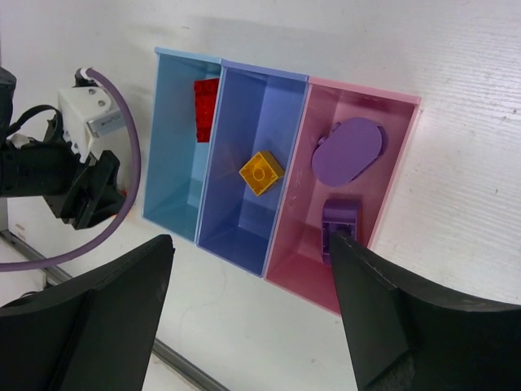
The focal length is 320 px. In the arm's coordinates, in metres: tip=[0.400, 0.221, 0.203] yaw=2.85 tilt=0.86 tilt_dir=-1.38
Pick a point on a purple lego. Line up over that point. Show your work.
Purple lego: pixel (339, 221)
Where the gripper would land: (345, 194)
Gap right in the image ≈ 0.001 m
Gap up in the image ≈ -0.021 m
Image right, in the arm's axes = (cos(yaw), sin(yaw)) = (cos(2.85), sin(2.85)) = (-0.958, 0.287)
Image up, in the arm's axes = (-sin(yaw), cos(yaw)) = (-0.287, -0.958)
Move = gap right × image right + gap up × image up = 0.001 × (-0.958, 0.287) + (-0.021) × (-0.287, -0.958) = (0.005, 0.020) m
Target = tip + move = (0.400, 0.221) + (0.005, 0.020) = (0.405, 0.241) m
Distance to move = √(0.005² + 0.020²) = 0.021 m
Lined up before moving (within 0.02 m)? 0.021 ≥ 0.02, so no
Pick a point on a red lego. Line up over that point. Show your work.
Red lego: pixel (206, 108)
Where the gripper would land: (345, 194)
Gap right in the image ≈ -0.137 m
Gap up in the image ≈ 0.084 m
Image right, in the arm's axes = (cos(yaw), sin(yaw)) = (cos(2.85), sin(2.85)) = (-0.958, 0.287)
Image up, in the arm's axes = (-sin(yaw), cos(yaw)) = (-0.287, -0.958)
Move = gap right × image right + gap up × image up = -0.137 × (-0.958, 0.287) + 0.084 × (-0.287, -0.958) = (0.107, -0.120) m
Target = tip + move = (0.400, 0.221) + (0.107, -0.120) = (0.507, 0.101) m
Distance to move = √(0.107² + (-0.120)²) = 0.161 m
Lined up before moving (within 0.02 m)? 0.161 ≥ 0.02, so no
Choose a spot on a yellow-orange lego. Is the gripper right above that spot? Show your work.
Yellow-orange lego: pixel (261, 173)
Where the gripper would land: (345, 194)
Gap right in the image ≈ -0.077 m
Gap up in the image ≈ 0.019 m
Image right, in the arm's axes = (cos(yaw), sin(yaw)) = (cos(2.85), sin(2.85)) = (-0.958, 0.287)
Image up, in the arm's axes = (-sin(yaw), cos(yaw)) = (-0.287, -0.958)
Move = gap right × image right + gap up × image up = -0.077 × (-0.958, 0.287) + 0.019 × (-0.287, -0.958) = (0.068, -0.040) m
Target = tip + move = (0.400, 0.221) + (0.068, -0.040) = (0.468, 0.181) m
Distance to move = √(0.068² + (-0.040)²) = 0.079 m
Lined up (within 0.02 m)? 0.079 ≥ 0.02, so no
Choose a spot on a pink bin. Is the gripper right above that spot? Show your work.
Pink bin: pixel (391, 155)
Where the gripper would land: (345, 194)
Gap right in the image ≈ 0.038 m
Gap up in the image ≈ 0.036 m
Image right, in the arm's axes = (cos(yaw), sin(yaw)) = (cos(2.85), sin(2.85)) = (-0.958, 0.287)
Image up, in the arm's axes = (-sin(yaw), cos(yaw)) = (-0.287, -0.958)
Move = gap right × image right + gap up × image up = 0.038 × (-0.958, 0.287) + 0.036 × (-0.287, -0.958) = (-0.047, -0.024) m
Target = tip + move = (0.400, 0.221) + (-0.047, -0.024) = (0.353, 0.197) m
Distance to move = √((-0.047)² + (-0.024)²) = 0.053 m
Lined up (within 0.02 m)? 0.053 ≥ 0.02, so no
